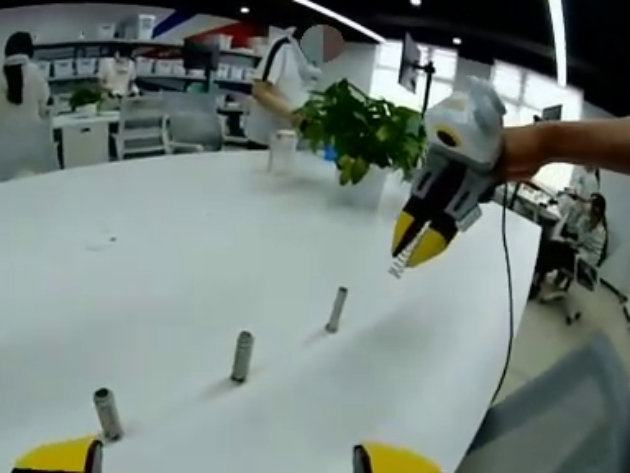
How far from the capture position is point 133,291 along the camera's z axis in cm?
40.1

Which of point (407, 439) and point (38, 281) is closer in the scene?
point (407, 439)

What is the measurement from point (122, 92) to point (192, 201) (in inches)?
148.72

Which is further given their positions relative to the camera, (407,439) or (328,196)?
(328,196)

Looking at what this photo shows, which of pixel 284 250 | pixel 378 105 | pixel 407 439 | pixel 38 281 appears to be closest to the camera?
pixel 407 439

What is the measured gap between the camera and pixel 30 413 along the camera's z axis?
0.642ft

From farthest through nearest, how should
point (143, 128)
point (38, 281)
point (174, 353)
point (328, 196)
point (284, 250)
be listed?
point (143, 128), point (328, 196), point (284, 250), point (38, 281), point (174, 353)

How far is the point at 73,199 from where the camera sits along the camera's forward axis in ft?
2.149

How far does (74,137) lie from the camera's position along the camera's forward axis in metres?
2.277

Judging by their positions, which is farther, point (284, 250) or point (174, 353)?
point (284, 250)

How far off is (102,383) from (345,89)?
91.3 cm

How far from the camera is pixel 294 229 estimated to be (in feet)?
2.327

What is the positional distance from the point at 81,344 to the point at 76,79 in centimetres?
565.4

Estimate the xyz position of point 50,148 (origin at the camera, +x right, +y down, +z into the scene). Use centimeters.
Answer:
(-100.6, -39.6, 105.2)

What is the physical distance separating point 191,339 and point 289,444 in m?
0.162

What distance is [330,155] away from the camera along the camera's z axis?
1615 mm

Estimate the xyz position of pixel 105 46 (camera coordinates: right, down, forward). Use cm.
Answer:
(-305.3, -321.9, 423.8)

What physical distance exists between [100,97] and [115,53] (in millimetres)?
2346

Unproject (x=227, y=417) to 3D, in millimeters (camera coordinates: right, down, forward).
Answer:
(-72, 158, 266)

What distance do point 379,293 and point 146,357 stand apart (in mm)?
358

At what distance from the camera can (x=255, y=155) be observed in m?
1.408

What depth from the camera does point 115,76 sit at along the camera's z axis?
338.3cm

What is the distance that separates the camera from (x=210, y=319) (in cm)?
38.8
